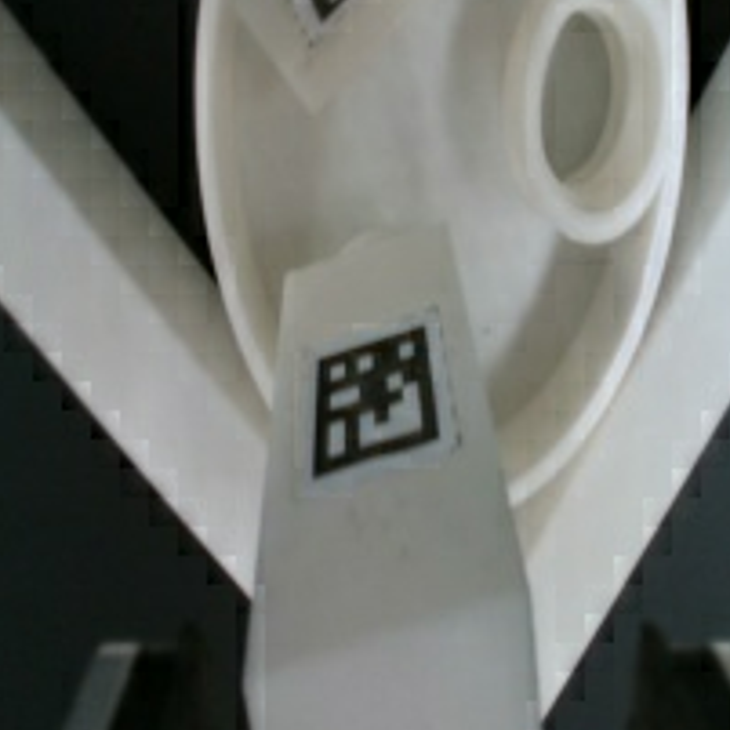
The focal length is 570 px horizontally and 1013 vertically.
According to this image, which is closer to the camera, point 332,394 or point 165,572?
point 332,394

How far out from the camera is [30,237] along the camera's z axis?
0.123m

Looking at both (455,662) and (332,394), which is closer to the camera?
(455,662)

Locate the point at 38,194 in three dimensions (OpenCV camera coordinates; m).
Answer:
(-0.068, -0.020, 0.122)

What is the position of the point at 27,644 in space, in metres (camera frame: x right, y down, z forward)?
(-0.100, 0.047, 0.174)

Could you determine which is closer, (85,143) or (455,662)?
(455,662)

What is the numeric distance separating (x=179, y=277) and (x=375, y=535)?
0.082 metres

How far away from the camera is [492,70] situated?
0.446 ft

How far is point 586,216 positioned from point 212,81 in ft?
0.261

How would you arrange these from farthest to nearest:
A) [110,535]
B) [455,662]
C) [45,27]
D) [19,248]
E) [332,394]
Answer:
1. [110,535]
2. [45,27]
3. [19,248]
4. [332,394]
5. [455,662]

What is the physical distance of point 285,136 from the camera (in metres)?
0.140

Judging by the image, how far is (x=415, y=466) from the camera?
0.273 feet

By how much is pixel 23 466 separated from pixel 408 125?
119mm

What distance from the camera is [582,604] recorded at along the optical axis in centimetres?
13.5

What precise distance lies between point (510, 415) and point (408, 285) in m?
0.048

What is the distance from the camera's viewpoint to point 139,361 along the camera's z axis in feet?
0.419

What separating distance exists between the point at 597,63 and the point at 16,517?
0.557ft

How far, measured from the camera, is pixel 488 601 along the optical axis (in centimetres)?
6.8

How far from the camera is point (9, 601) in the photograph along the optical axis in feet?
0.563

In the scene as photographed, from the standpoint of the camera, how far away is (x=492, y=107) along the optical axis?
13.8 centimetres

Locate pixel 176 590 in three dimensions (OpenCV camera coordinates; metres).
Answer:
(-0.055, 0.037, 0.169)

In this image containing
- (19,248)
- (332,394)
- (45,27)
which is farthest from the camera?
(45,27)

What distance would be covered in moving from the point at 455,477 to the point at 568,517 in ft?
0.204
